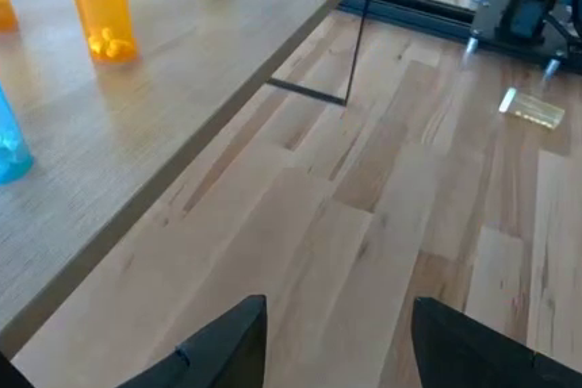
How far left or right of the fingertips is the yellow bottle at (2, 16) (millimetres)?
Left 167 mm
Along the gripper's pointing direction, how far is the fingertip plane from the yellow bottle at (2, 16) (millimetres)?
151 mm
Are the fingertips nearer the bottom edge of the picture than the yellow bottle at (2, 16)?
Yes
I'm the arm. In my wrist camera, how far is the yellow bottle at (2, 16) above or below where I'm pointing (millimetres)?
Up 88 mm
